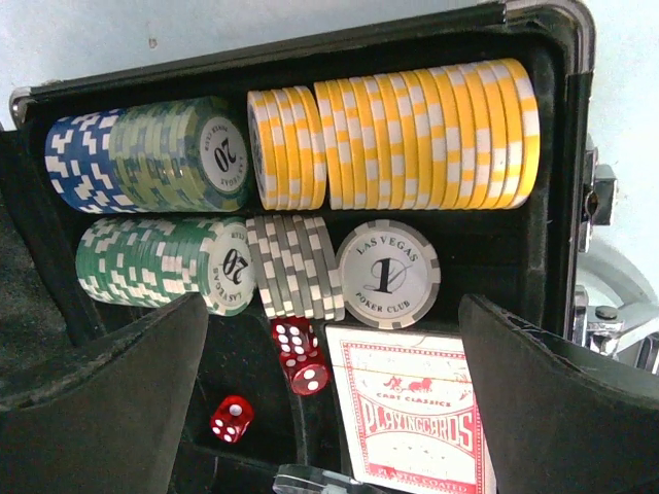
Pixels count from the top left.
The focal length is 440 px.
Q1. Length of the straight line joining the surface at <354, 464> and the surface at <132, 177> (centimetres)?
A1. 15.8

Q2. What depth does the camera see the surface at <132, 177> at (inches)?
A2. 6.0

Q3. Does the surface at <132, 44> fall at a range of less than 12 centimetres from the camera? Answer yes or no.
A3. no

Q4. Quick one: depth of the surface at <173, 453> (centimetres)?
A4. 11.9

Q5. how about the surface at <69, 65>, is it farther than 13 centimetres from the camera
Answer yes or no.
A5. yes

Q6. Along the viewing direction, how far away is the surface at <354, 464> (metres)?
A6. 0.206

